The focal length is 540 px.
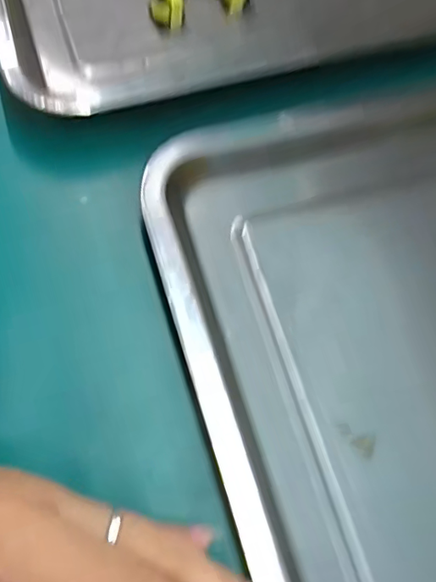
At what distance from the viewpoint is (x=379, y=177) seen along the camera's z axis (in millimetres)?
341

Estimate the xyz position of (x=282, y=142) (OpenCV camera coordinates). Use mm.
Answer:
(31, -82, 324)

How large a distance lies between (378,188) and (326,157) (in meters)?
0.036

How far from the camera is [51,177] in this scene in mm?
330

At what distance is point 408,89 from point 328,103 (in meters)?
0.050

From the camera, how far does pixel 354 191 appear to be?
13.23 inches

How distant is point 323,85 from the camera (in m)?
0.329

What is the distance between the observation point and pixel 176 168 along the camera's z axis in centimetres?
30.2

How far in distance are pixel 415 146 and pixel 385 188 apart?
3.0 cm

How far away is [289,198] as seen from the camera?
32.4 cm

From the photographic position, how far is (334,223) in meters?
0.332

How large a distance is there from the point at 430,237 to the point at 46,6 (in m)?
0.275

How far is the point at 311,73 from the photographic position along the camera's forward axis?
0.326 meters

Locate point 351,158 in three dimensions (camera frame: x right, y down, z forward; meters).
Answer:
(0.070, -0.074, 0.335)

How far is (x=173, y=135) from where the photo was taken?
308 millimetres

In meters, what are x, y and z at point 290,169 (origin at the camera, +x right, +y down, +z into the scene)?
(0.036, -0.068, 0.325)

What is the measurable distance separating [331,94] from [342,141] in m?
0.026
